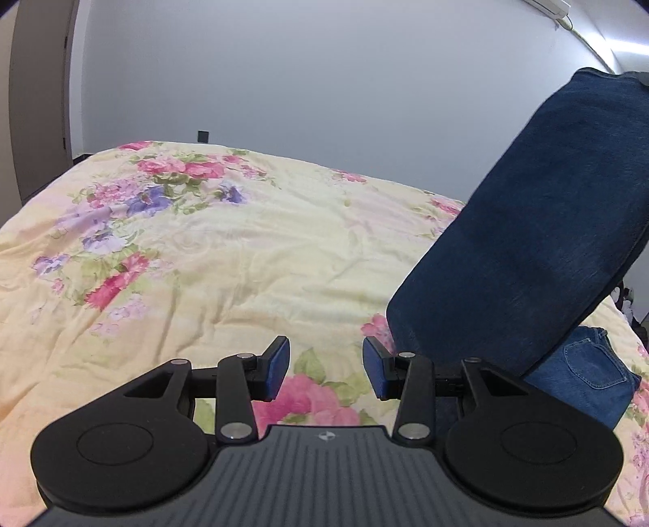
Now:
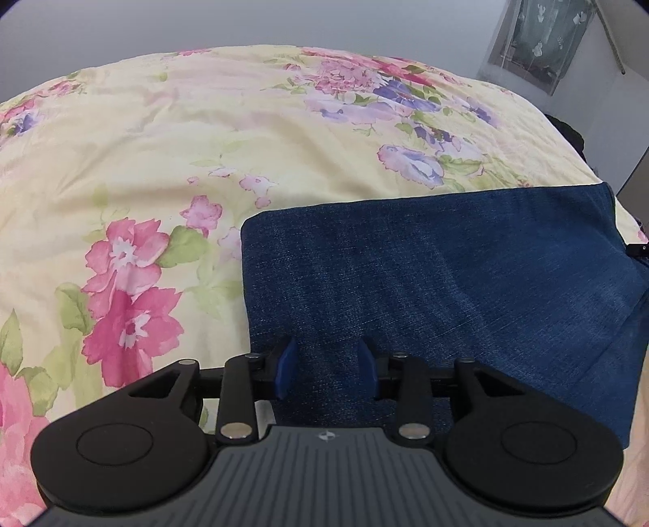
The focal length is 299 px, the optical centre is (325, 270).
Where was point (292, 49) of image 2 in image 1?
[423, 195]
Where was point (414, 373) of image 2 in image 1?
on the gripper
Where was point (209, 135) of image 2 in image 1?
[406, 272]
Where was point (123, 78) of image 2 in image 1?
[310, 187]
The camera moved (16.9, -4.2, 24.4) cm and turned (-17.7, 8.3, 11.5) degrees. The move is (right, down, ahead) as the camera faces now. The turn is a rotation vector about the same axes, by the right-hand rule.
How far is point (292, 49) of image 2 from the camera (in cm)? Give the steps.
Match in image 1: (423, 195)
Lens distortion: too large to triangulate
Estimated depth ≈ 50.4 cm
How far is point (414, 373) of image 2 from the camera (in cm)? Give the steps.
Match in image 1: it moves with the camera, so can't triangulate
Estimated depth ≈ 8.8 cm
